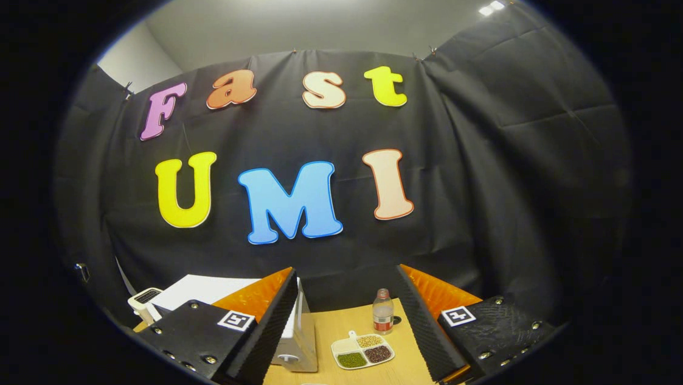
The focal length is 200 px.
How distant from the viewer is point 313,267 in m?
0.65

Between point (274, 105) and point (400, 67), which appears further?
point (400, 67)

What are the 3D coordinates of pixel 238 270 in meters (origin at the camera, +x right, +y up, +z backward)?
(-0.377, -0.327, -0.586)

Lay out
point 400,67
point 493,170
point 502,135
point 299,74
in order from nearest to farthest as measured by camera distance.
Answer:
point 502,135, point 493,170, point 299,74, point 400,67

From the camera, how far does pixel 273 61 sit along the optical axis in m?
0.64

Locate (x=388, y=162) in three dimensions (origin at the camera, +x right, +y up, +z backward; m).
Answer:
(0.179, 0.127, -0.719)

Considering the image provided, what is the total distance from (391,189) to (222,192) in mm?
618

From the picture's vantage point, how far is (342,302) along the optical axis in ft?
2.08

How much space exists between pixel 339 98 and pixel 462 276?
1034mm

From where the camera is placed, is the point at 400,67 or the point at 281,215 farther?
the point at 400,67

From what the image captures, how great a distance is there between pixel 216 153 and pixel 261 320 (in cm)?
69.5

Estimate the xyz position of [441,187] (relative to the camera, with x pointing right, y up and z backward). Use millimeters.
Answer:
(414, 22, -728)

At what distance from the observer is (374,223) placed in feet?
2.30

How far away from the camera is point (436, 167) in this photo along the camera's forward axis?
0.73 meters

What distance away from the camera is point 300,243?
2.125 ft

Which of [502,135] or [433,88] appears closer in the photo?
[502,135]

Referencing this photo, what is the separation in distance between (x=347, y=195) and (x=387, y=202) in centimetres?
15.2

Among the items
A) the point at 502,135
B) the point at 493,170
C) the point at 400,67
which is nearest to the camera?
the point at 502,135

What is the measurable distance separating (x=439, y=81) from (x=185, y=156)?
46.79 inches

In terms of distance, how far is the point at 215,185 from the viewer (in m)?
0.58

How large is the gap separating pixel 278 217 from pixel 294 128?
0.36m

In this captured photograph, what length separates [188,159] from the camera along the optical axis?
21.70 inches

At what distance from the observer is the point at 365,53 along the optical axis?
0.75m
